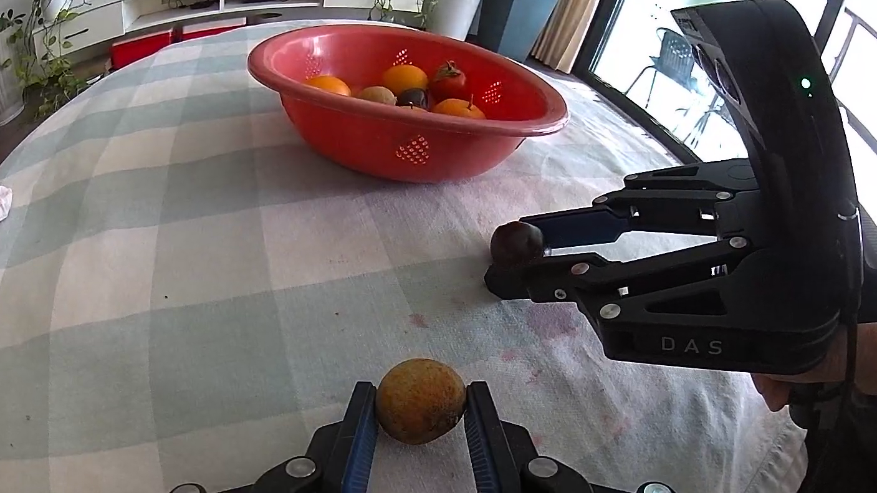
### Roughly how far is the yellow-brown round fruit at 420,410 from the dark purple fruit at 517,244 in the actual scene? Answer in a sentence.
The yellow-brown round fruit at 420,410 and the dark purple fruit at 517,244 sit about 0.099 meters from each other.

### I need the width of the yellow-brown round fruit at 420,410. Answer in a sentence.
The real width of the yellow-brown round fruit at 420,410 is roughly 0.027 meters.

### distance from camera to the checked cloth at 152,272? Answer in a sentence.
Along the camera's viewing axis, the checked cloth at 152,272 is 0.140 meters out.

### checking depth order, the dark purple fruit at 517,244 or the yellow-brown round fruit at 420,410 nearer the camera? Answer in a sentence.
In the depth comparison of the dark purple fruit at 517,244 and the yellow-brown round fruit at 420,410, the closer one is the yellow-brown round fruit.

